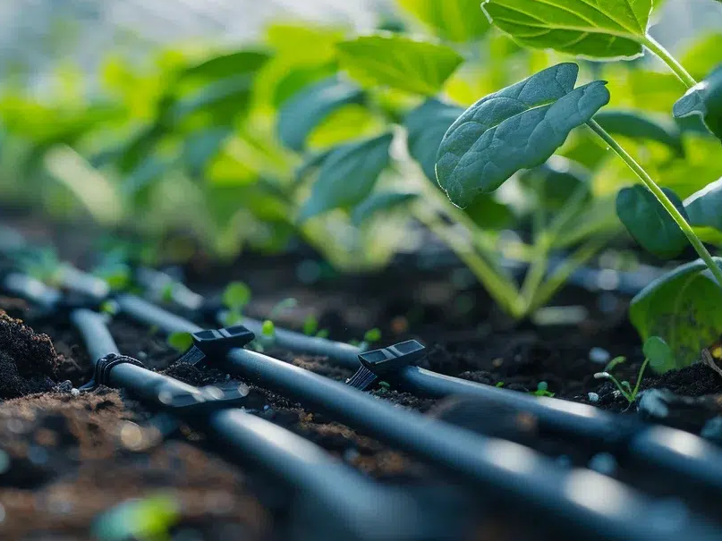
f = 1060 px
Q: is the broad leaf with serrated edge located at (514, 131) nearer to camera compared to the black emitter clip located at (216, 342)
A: Yes
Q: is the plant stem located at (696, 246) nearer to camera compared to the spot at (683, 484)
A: No
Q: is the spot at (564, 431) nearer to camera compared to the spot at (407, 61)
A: Yes
